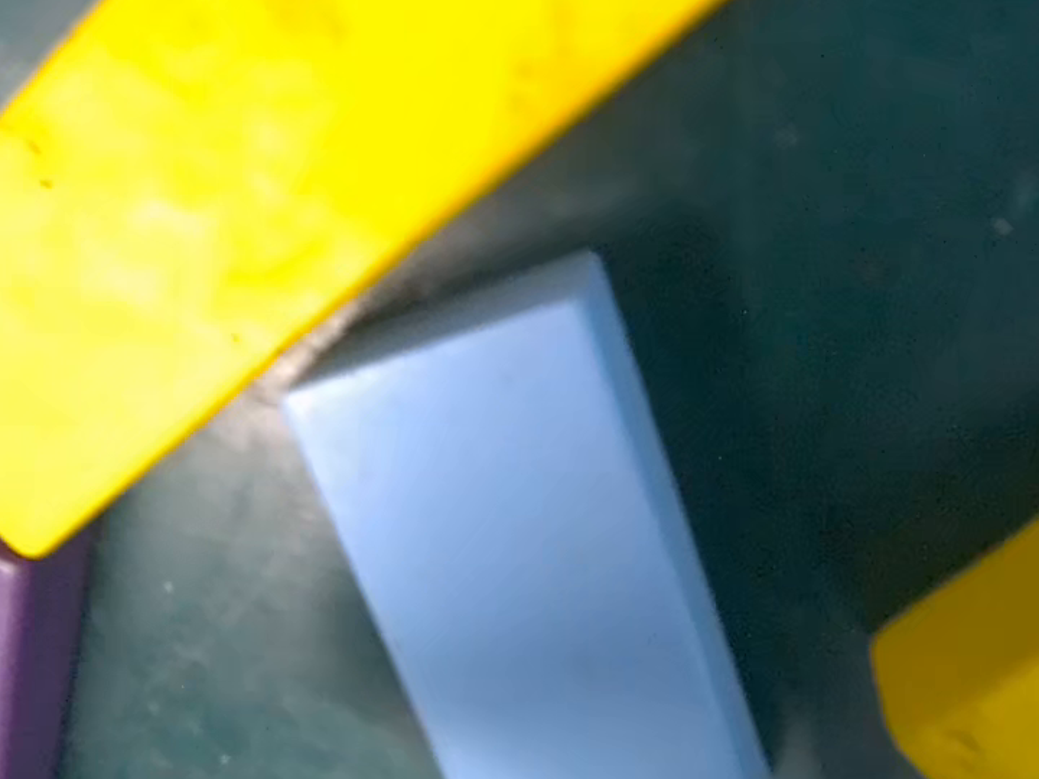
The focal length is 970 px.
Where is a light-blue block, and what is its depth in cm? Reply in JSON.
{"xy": [472, 423], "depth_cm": 8.2}
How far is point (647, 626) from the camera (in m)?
0.085
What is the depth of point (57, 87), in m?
0.080
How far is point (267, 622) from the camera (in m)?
0.112
